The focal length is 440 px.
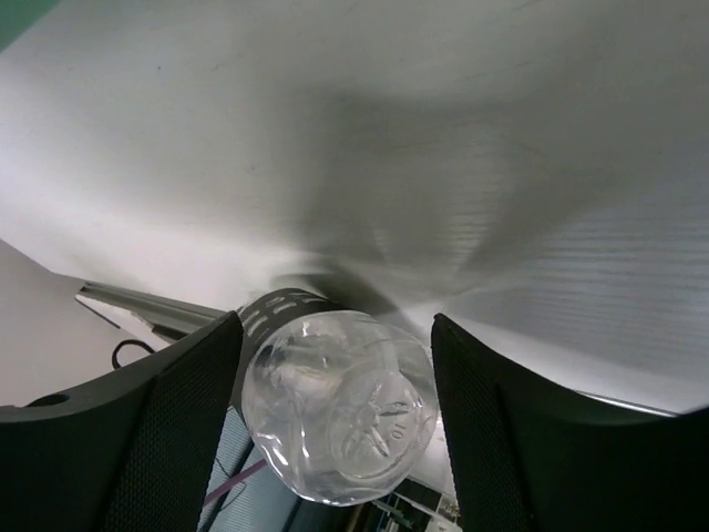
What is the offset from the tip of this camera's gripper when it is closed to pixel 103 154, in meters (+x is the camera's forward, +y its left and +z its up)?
(0.026, 0.096, 0.065)

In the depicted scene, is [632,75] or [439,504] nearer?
[632,75]

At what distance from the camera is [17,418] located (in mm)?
59

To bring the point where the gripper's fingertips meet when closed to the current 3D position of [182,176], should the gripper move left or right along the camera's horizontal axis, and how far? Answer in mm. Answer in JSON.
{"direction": "left", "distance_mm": 57}

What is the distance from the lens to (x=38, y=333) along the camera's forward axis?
63.2 cm

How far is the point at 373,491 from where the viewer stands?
0.145 m

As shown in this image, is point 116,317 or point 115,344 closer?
point 116,317

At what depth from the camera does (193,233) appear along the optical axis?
205 mm

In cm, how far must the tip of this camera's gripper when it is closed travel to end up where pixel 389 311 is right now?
3.3

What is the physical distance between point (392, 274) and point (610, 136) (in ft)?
0.281

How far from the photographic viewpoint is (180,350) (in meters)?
0.107

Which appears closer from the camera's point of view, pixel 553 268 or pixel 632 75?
pixel 632 75

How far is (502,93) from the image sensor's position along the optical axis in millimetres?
74

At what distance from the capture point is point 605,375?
0.455 feet

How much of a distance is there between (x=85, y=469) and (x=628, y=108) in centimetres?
9.8

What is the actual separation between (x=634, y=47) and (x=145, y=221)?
219 mm

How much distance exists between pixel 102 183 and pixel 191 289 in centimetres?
11.3

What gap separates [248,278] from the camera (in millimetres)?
222

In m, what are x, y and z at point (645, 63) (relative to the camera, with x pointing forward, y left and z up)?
(0.059, -0.040, 0.029)

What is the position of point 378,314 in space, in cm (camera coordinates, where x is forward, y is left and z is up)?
(18.3, -1.0, -1.7)

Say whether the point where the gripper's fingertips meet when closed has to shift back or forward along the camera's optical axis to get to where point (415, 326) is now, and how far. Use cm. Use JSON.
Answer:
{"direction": "forward", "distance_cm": 2.6}

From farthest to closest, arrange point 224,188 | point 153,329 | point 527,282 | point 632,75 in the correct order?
1. point 153,329
2. point 224,188
3. point 527,282
4. point 632,75

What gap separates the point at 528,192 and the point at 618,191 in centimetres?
1.6

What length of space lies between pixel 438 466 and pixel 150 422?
441 millimetres

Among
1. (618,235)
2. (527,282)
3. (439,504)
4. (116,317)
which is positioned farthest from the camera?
(439,504)

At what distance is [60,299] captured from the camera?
0.652 metres

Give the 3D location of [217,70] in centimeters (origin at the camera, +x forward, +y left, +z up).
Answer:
(10.2, 3.2, 4.8)
